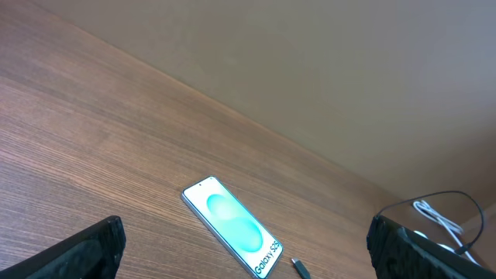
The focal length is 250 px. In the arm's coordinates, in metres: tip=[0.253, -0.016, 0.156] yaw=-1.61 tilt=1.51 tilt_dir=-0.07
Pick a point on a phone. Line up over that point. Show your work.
Phone: at (246, 239)
Where the gripper would land: below the image
Gap right in the image ≈ 0.096 m
Gap up in the image ≈ 0.143 m
Image right, in the arm's axes = (cos(yaw), sin(yaw)) = (cos(-1.61), sin(-1.61)) = (-0.039, -0.999)
Image up, in the arm's axes = (-sin(yaw), cos(yaw)) = (0.999, -0.039)
Move = gap right × image right + gap up × image up = 0.096 × (-0.039, -0.999) + 0.143 × (0.999, -0.039) = (0.139, -0.101) m
Target = tip + move = (0.253, -0.016) + (0.139, -0.101) = (0.392, -0.117) m
Length of the move = √(0.139² + (-0.101)²) = 0.172 m
Lined up already (within 0.02 m)? 0.172 ≥ 0.02, so no
